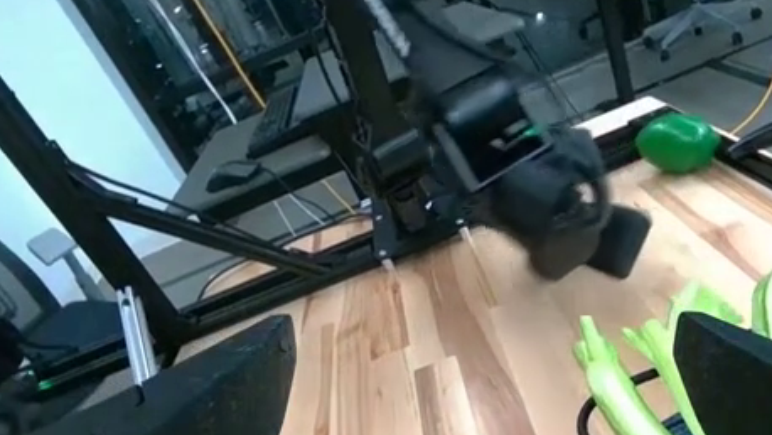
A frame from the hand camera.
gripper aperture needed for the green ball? 0.090 m.
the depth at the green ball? 0.624 m.
